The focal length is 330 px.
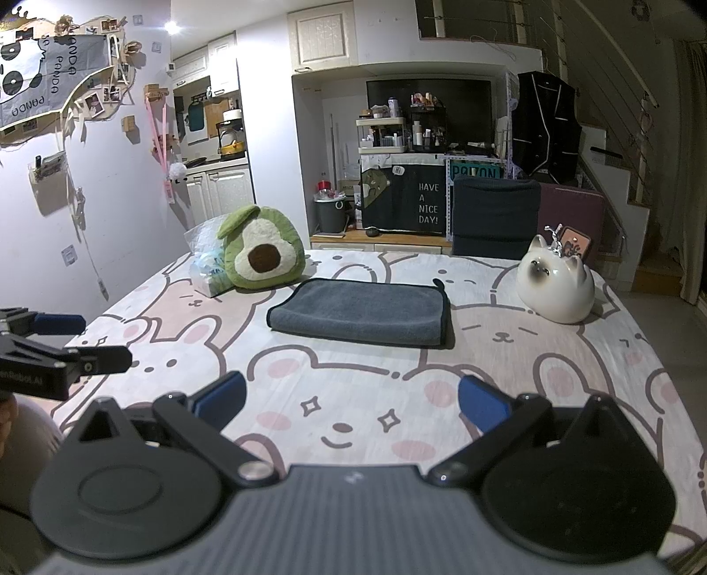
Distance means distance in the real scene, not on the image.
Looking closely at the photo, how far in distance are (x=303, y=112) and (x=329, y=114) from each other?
339 millimetres

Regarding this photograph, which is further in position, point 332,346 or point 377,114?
point 377,114

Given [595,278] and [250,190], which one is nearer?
[595,278]

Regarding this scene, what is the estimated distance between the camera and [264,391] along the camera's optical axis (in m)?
0.44

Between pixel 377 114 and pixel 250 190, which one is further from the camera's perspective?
pixel 250 190

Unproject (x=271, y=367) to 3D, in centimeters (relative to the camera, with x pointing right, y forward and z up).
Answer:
(-12.3, 48.2, -10.1)

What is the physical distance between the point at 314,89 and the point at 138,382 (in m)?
2.52

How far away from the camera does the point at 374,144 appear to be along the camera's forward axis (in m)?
2.15

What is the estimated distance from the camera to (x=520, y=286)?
1.898ft

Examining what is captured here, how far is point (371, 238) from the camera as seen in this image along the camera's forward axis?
2.41 m

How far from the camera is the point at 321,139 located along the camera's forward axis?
2.45 meters

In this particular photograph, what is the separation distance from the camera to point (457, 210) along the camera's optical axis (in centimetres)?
128.2

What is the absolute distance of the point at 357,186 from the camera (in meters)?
2.48

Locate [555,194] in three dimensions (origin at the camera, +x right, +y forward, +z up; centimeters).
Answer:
(119.1, 159.6, 62.1)

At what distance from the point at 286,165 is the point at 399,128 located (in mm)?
865

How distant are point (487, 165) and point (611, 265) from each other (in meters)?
1.23

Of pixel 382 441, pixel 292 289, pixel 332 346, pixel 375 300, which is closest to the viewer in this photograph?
pixel 382 441

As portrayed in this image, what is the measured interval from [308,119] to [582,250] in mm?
2289

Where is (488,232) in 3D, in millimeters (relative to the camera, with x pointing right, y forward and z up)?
(579, 1302, 289)

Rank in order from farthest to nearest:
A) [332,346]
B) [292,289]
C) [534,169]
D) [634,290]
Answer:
[634,290] → [534,169] → [292,289] → [332,346]

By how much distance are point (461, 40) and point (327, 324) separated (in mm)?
2029

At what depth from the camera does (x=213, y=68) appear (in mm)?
1968

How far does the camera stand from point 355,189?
8.223 ft
